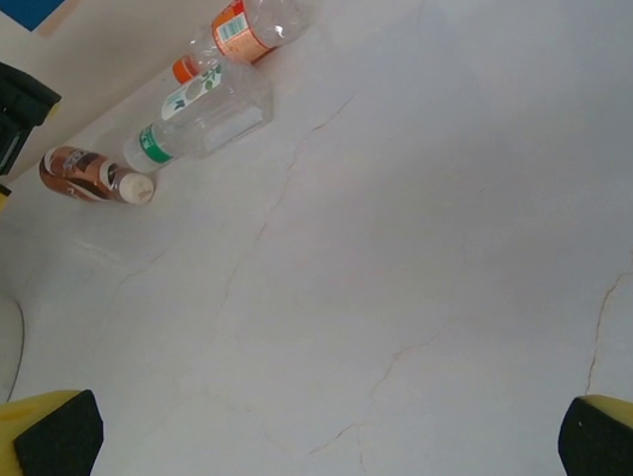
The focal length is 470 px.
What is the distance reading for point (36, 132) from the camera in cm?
70.6

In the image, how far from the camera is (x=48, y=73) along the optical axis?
62.2 cm

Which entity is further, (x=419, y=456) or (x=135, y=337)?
(x=135, y=337)

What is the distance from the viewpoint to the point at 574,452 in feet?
0.294

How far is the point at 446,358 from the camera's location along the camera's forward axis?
0.884 ft

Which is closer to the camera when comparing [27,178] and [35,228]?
[35,228]

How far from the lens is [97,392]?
17.35 inches

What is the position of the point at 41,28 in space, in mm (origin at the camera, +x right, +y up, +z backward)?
(-326, 249, -564)

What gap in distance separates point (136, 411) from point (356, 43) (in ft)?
1.225

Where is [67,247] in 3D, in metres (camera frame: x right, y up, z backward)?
(-0.308, -0.011, -0.585)

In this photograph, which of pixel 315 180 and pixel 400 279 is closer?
pixel 400 279

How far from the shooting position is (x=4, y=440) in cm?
6.9

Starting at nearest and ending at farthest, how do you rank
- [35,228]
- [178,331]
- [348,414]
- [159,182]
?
[348,414] → [178,331] → [159,182] → [35,228]

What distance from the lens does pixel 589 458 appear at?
0.278ft

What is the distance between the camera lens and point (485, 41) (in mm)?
341

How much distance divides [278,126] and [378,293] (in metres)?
0.205

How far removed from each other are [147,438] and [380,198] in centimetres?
26.9

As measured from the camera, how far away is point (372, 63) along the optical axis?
0.400m

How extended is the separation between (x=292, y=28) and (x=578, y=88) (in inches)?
10.62

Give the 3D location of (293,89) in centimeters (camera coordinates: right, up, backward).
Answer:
(-2.1, 14.0, -44.8)

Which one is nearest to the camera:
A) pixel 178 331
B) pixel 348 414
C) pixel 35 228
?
pixel 348 414

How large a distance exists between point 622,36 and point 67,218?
61.6 cm

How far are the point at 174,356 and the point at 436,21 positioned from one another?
349 mm
